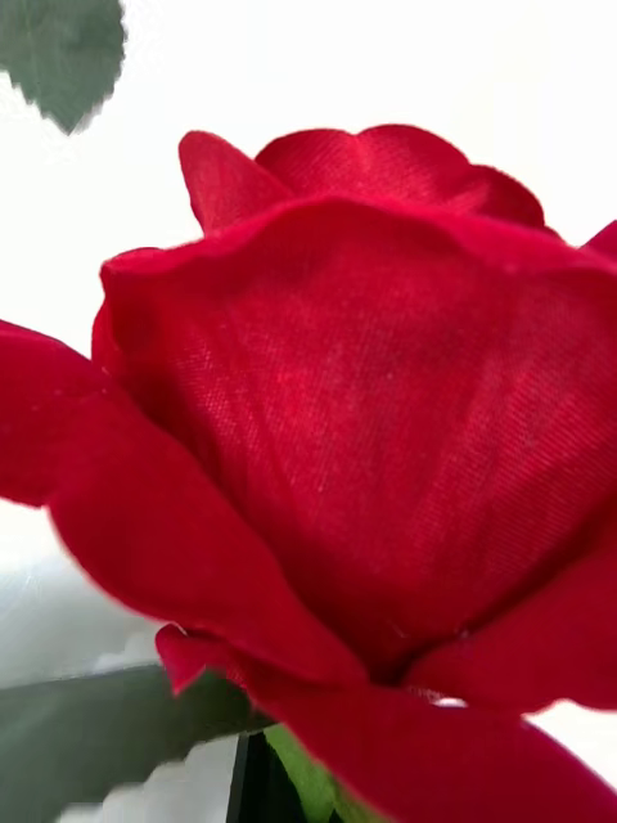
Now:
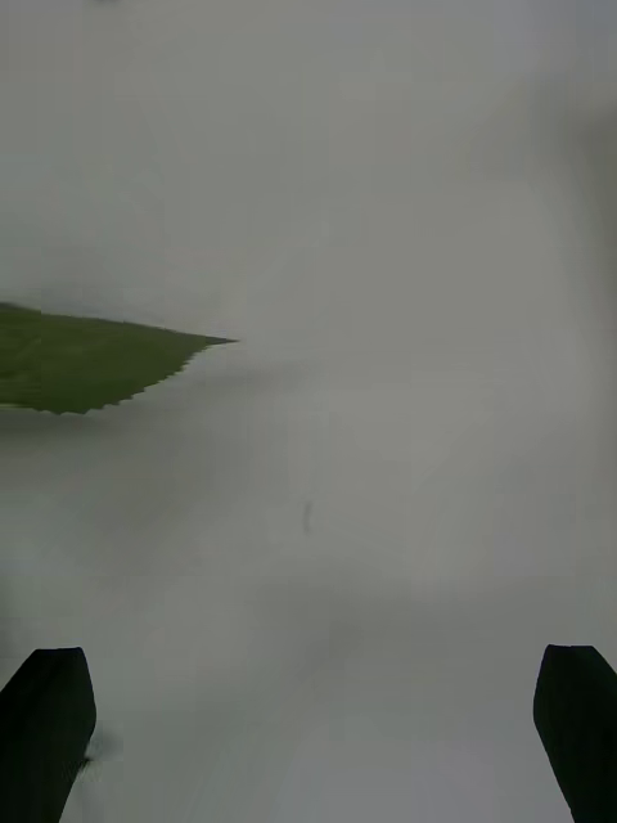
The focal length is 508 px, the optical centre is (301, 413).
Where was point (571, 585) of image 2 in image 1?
out of view
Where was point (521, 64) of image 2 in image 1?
out of view
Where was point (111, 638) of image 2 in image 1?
out of view
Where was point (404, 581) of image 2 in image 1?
out of view
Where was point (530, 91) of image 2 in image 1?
out of view
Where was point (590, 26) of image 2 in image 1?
out of view
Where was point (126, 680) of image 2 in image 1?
out of view
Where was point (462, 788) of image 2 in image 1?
out of view
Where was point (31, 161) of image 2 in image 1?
out of view
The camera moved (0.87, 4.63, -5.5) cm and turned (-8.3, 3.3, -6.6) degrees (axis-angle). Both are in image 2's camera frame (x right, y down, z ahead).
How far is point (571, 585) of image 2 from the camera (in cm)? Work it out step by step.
In image 1: out of view, so can't triangulate
Depth ≈ 17.8 cm
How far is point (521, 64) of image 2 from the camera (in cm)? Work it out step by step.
In image 1: out of view, so can't triangulate
Depth ≈ 14.9 cm
